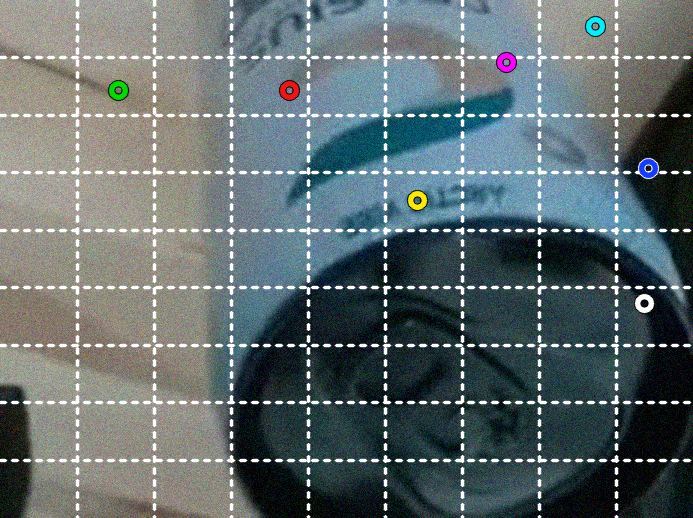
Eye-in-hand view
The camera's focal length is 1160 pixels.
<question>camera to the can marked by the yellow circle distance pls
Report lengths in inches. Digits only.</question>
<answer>4.8</answer>
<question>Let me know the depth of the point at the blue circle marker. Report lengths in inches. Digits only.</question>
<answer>11.6</answer>
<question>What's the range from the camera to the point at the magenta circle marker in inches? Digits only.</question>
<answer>5.8</answer>
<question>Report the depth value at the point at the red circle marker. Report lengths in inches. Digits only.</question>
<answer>5.8</answer>
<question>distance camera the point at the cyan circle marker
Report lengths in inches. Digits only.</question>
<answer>10.9</answer>
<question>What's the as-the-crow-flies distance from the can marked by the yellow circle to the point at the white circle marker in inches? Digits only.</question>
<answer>1.2</answer>
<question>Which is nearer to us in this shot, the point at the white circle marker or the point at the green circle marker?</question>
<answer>point at the white circle marker</answer>
